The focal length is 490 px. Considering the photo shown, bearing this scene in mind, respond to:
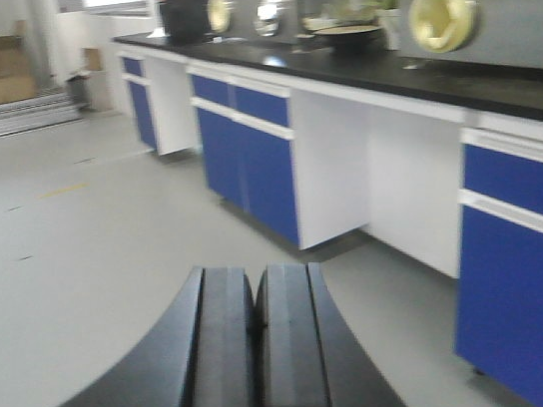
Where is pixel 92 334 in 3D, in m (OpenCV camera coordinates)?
(-0.579, 0.423, 1.608)

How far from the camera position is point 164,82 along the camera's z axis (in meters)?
2.81

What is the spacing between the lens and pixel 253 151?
6.295ft

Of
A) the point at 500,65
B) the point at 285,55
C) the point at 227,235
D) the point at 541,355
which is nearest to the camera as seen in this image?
the point at 541,355

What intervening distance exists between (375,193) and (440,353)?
0.66 m

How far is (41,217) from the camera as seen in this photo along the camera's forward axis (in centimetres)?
247.0

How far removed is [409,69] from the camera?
128.7 cm

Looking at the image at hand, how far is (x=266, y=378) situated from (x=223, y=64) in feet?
6.14

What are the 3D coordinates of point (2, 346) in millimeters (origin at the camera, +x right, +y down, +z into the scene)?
(-863, 459, 1594)

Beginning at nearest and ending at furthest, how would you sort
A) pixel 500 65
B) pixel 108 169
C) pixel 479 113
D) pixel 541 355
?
pixel 479 113, pixel 541 355, pixel 500 65, pixel 108 169

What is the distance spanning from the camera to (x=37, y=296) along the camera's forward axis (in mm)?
1836

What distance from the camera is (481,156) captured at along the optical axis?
1.04 metres

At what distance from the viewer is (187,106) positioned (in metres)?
2.94

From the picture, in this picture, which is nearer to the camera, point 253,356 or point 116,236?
point 253,356

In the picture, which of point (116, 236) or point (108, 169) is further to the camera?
point (108, 169)

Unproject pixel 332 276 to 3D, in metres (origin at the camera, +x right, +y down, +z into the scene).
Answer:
(0.217, 0.259, 1.780)

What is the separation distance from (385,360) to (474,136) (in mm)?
684

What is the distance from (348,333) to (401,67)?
4.369 feet

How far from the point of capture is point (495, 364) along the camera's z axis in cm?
120.7

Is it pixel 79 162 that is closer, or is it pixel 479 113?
pixel 479 113

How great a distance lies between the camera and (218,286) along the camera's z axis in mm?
106

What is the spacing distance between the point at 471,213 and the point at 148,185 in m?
1.97

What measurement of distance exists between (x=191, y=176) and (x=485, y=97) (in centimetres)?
198.8
